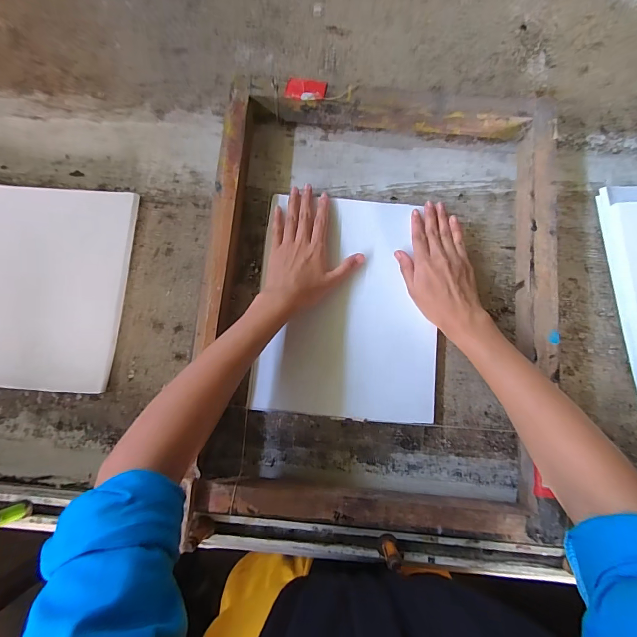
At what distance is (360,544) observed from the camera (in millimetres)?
378

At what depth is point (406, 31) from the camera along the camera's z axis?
20.62 inches

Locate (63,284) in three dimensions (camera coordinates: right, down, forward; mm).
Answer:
(-312, -42, 451)

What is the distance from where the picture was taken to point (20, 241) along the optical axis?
0.454m

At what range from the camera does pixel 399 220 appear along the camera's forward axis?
1.493 ft

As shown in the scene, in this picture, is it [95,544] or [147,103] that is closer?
[95,544]

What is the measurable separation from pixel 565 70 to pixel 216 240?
53.4cm

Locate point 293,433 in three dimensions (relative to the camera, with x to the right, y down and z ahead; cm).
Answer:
(-3.0, 13.6, 42.9)

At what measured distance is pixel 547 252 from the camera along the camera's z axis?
40.6 cm

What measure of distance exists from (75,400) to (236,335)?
0.242 m

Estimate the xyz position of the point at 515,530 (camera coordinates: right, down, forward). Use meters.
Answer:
(0.198, 0.212, 0.360)

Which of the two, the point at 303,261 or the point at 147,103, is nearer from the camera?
the point at 303,261

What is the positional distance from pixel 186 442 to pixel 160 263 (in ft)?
0.836

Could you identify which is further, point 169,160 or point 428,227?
point 169,160

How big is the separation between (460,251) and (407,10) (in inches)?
15.15

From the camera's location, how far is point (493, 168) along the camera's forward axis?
1.578 ft

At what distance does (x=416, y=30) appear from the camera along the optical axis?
1.716 ft

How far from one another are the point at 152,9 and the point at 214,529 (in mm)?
711

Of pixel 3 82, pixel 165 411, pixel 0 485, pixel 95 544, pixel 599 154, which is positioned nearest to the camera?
pixel 95 544

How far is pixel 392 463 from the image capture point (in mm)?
420

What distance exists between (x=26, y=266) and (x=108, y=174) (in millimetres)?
155

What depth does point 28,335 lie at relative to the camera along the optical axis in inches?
17.44

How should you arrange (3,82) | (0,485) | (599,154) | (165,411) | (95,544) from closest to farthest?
(95,544) → (165,411) → (0,485) → (599,154) → (3,82)
